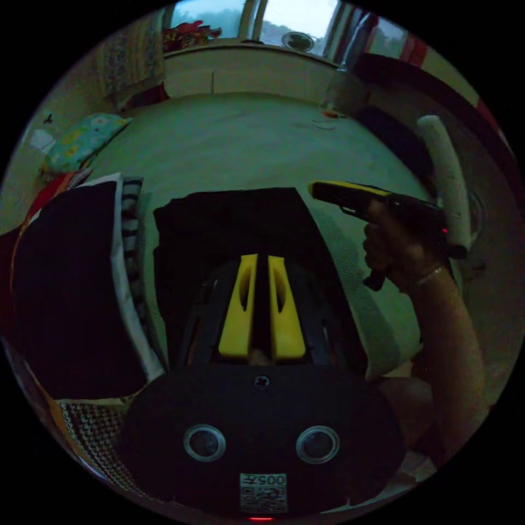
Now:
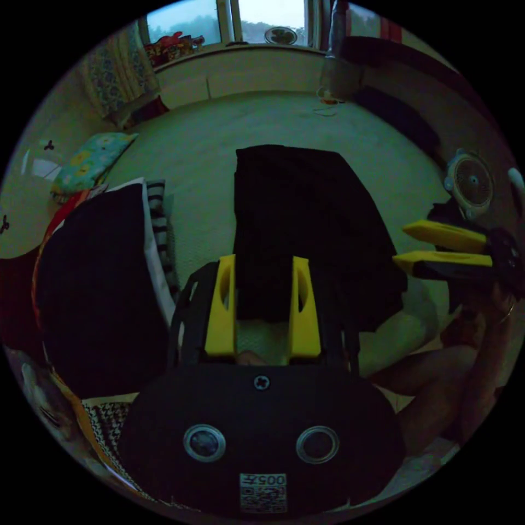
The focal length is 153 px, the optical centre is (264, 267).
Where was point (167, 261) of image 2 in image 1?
[133, 268]
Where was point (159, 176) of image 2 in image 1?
[138, 173]
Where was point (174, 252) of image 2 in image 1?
[143, 258]
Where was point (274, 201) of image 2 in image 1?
[251, 214]
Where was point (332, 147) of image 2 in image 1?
[320, 162]
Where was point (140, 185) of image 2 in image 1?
[115, 183]
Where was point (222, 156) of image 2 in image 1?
[207, 157]
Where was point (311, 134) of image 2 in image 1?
[303, 145]
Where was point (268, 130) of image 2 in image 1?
[259, 136]
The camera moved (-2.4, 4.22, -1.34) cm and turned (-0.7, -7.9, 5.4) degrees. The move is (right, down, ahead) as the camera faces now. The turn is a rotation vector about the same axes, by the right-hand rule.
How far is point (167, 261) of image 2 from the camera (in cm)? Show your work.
Same point in image 1: (133, 268)
Lens distortion: too large to triangulate
Depth ≈ 35.1 cm
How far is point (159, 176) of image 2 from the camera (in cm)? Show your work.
Same point in image 1: (138, 173)
Lens distortion: too large to triangulate
Depth ≈ 51.1 cm
